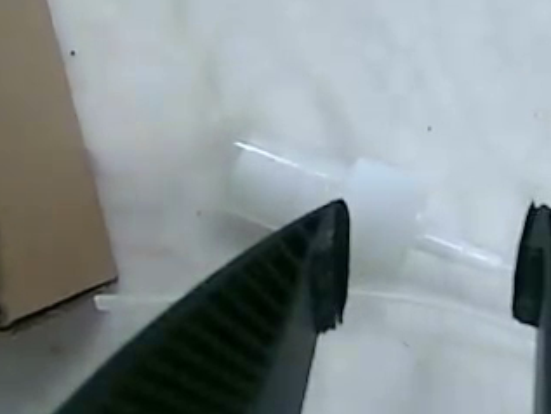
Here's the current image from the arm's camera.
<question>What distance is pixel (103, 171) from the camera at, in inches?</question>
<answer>~7.5 inches.</answer>
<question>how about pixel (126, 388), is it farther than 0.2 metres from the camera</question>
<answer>No.</answer>
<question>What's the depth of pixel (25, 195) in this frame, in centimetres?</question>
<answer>~15.8 centimetres.</answer>
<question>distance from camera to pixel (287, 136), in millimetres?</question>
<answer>~182 millimetres.</answer>
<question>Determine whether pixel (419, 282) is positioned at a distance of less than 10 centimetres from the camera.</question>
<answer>No.</answer>
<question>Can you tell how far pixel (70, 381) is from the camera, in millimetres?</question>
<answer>~193 millimetres.</answer>
